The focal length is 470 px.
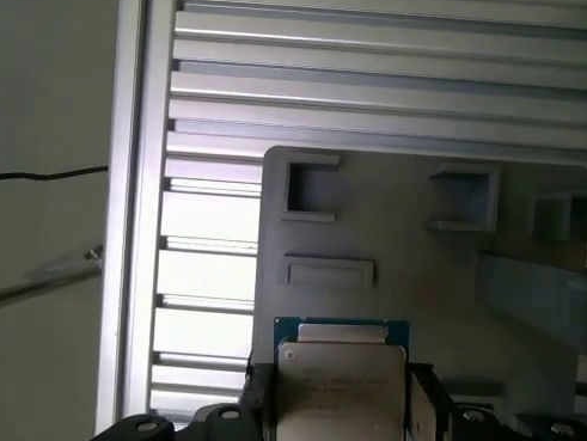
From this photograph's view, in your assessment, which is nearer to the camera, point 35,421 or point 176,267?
point 176,267

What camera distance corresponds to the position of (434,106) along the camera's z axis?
0.315 meters

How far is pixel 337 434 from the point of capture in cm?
15.4

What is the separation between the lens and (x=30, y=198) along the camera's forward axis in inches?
45.02

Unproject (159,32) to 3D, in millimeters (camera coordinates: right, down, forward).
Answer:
(-89, -125, 319)

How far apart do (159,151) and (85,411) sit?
3.462 ft

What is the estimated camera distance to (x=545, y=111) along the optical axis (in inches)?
12.29

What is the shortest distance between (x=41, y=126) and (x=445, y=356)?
3.734ft

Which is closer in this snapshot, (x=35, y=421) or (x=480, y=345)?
(x=480, y=345)

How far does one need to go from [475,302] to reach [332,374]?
187mm

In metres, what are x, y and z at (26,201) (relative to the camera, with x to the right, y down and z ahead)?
(-0.641, -0.046, 1.144)

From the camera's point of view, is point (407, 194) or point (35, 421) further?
point (35, 421)

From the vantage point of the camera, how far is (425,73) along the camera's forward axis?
1.032 ft

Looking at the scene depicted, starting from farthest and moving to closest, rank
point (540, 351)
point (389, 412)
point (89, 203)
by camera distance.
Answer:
point (89, 203)
point (540, 351)
point (389, 412)

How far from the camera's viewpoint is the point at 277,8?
1.041ft

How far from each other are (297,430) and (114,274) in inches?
8.15

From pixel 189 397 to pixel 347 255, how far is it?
0.145m

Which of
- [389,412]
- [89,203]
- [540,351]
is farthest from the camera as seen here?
[89,203]

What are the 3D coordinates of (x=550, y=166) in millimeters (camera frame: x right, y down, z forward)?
(169, -35, 306)

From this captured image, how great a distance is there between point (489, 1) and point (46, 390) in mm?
1241

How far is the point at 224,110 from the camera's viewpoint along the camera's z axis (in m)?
0.318

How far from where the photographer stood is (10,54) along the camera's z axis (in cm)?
114.5

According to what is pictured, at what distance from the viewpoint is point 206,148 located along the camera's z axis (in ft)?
1.046
